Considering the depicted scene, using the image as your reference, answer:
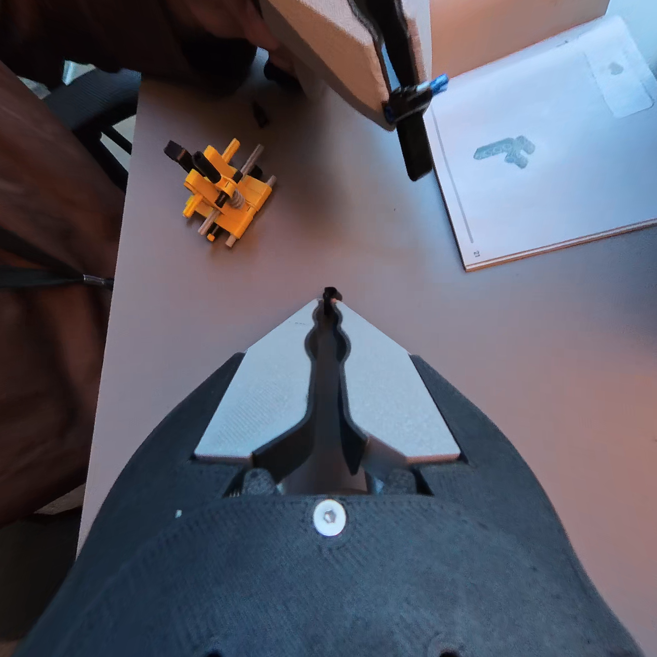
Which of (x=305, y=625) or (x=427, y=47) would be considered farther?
(x=427, y=47)

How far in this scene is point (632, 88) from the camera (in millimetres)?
135

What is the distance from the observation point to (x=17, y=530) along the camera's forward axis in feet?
0.801

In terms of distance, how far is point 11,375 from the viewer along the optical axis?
0.199 meters

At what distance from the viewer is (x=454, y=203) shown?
15.0cm

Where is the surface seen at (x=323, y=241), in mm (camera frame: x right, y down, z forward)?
(-3, -54, 170)

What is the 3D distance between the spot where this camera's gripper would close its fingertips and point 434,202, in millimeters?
83

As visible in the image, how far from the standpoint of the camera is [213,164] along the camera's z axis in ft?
0.530

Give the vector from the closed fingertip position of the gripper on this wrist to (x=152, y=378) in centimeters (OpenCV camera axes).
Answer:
(-11.8, 4.8, 3.2)

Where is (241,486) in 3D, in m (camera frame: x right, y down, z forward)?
(-0.019, 0.034, 0.060)

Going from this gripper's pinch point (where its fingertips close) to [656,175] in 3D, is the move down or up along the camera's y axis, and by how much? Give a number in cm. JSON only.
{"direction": "up", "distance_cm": 5.6}

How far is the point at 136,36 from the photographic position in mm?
226

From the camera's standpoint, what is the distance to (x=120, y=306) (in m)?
0.208

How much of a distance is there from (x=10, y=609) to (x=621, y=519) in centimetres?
42.4

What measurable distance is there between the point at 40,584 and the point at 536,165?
46.0 cm

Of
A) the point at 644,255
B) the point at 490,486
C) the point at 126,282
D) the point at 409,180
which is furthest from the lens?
the point at 126,282

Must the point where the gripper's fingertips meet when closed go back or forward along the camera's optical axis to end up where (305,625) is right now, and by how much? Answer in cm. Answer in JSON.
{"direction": "back", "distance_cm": 11.4}

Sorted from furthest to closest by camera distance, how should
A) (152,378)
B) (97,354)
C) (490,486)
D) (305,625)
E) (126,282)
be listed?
(97,354) > (126,282) > (152,378) > (490,486) > (305,625)

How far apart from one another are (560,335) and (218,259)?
199 millimetres

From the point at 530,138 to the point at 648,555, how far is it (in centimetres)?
18.9

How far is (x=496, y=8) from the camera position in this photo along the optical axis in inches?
5.74

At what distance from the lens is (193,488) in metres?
0.058

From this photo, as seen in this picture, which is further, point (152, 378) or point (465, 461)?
point (152, 378)

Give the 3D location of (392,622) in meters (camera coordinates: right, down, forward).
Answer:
(0.009, 0.041, 0.039)

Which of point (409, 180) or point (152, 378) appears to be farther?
point (152, 378)

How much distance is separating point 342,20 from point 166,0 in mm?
201

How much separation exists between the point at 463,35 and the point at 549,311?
0.159m
